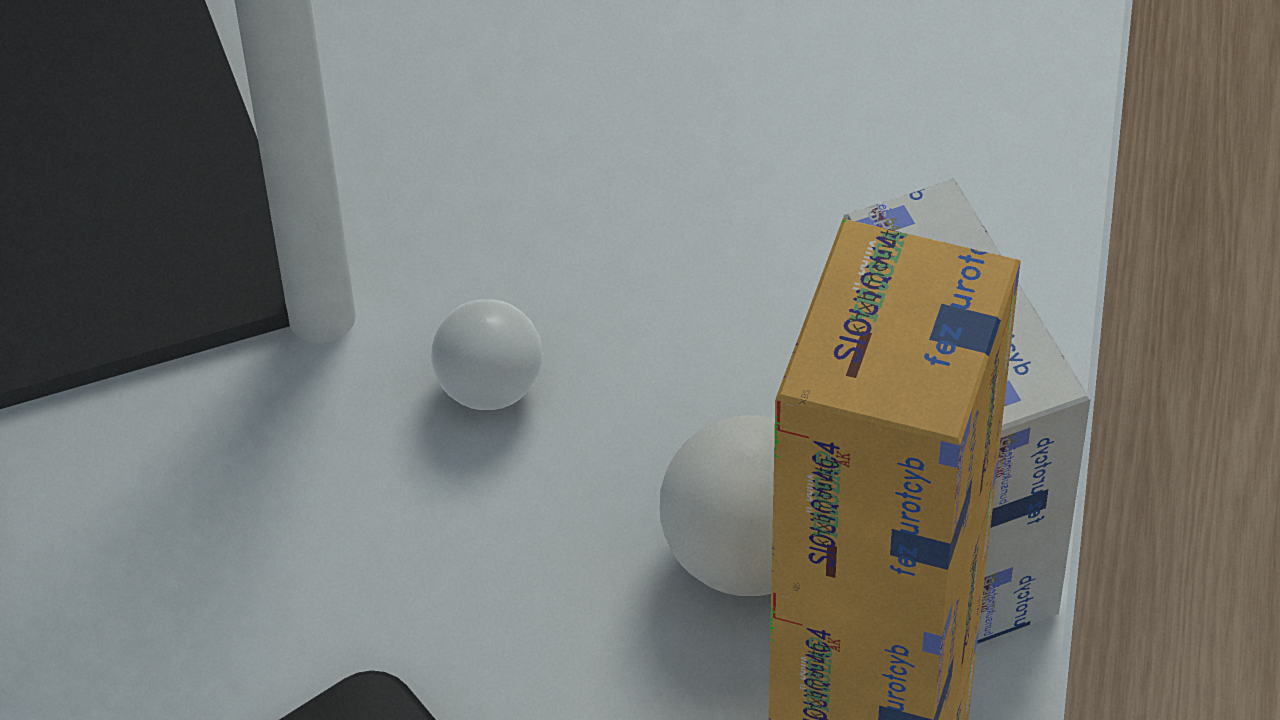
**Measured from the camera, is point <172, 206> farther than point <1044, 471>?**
yes

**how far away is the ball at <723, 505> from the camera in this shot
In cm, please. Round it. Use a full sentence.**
In this image, the depth of the ball at <723, 505> is roughly 76 centimeters.

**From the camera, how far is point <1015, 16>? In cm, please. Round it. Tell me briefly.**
The scene depth at point <1015, 16> is 91 centimeters.

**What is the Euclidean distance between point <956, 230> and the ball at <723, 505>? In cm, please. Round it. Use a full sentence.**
Going straight from point <956, 230> to the ball at <723, 505> covers 8 centimeters.

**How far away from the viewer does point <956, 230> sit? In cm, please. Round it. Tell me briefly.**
Judging by eye, point <956, 230> is 75 centimeters from the camera.

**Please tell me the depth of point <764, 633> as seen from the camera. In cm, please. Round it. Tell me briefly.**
Judging by eye, point <764, 633> is 79 centimeters from the camera.

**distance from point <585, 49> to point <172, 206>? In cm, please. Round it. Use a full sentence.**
The direct distance between point <585, 49> and point <172, 206> works out to 12 centimeters.

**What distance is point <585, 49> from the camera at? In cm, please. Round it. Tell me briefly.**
The range from the camera to point <585, 49> is 90 centimeters.

